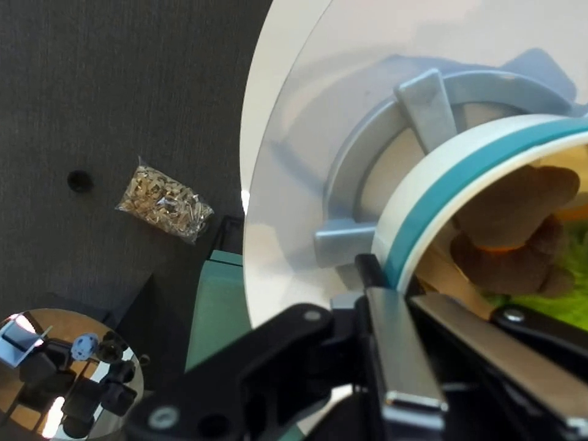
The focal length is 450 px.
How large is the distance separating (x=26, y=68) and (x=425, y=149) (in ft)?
4.87

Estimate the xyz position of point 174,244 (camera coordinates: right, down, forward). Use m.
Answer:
(-0.400, 0.081, 1.515)

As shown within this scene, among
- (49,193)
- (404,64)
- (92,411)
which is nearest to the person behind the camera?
(404,64)

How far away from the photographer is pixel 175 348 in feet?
5.45

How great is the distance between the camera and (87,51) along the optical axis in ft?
4.31

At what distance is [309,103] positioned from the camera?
0.639 ft

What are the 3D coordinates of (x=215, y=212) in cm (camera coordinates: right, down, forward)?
(-25.5, -2.5, 147.2)

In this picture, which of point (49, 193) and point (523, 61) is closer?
point (523, 61)

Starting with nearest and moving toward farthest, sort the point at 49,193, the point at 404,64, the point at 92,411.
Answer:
1. the point at 404,64
2. the point at 92,411
3. the point at 49,193

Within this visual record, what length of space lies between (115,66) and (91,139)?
0.785ft

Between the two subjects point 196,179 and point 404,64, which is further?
point 196,179

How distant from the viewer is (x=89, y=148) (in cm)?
141.2

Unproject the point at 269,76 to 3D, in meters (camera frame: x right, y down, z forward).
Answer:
(-0.034, -0.196, 0.613)

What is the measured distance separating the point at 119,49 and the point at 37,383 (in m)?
0.96

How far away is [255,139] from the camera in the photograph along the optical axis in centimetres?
63.5

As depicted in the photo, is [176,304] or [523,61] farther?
[176,304]

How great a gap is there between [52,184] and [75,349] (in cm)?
55.3

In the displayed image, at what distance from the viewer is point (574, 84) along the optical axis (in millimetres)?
192

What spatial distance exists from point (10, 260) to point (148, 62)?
844mm

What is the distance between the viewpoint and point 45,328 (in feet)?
4.09

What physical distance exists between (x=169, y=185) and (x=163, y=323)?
532mm

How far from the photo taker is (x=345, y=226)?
0.658 feet

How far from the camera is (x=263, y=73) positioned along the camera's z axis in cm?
61.3
